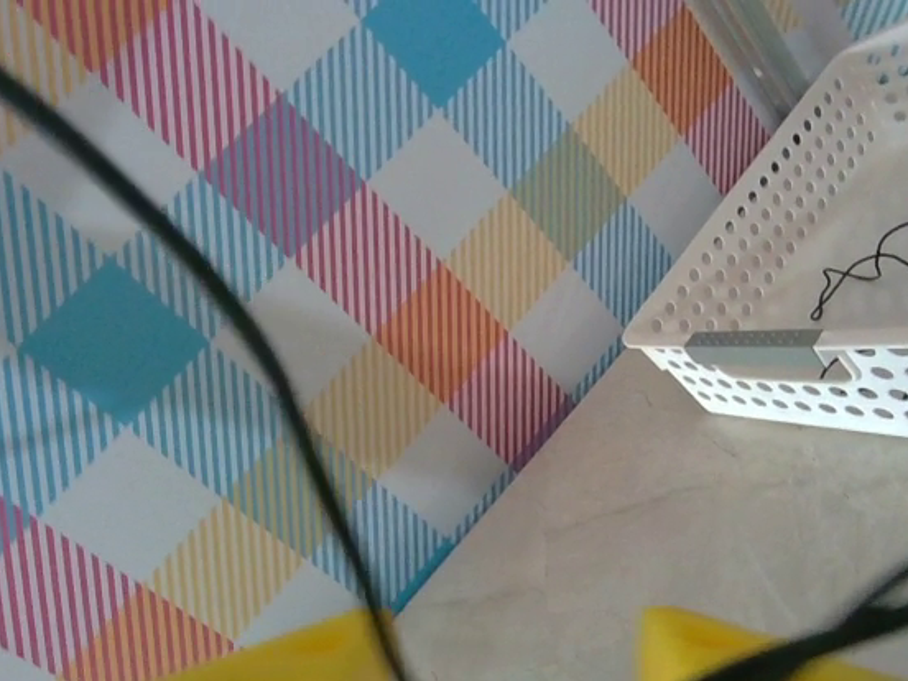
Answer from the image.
1. gripper pushed 86 cm where it points... still short of the white basket at column 757, row 288?
Options: No | Yes
No
2. Please say if the white basket at column 757, row 288 is on the left or right of the tool.
Options: left | right
right
